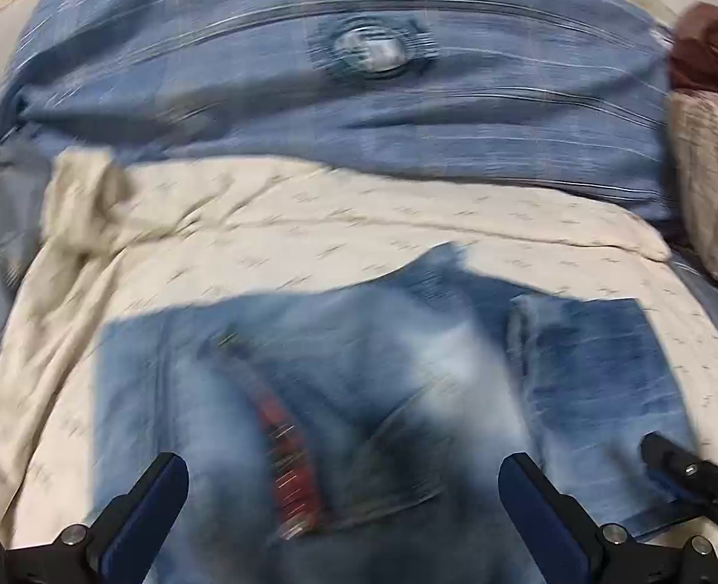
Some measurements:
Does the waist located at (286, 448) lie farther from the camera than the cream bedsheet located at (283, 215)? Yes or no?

No.

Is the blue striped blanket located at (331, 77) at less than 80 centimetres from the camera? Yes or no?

Yes.

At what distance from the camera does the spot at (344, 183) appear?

Around 41.3 centimetres.

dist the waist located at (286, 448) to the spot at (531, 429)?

Around 15.5 centimetres.

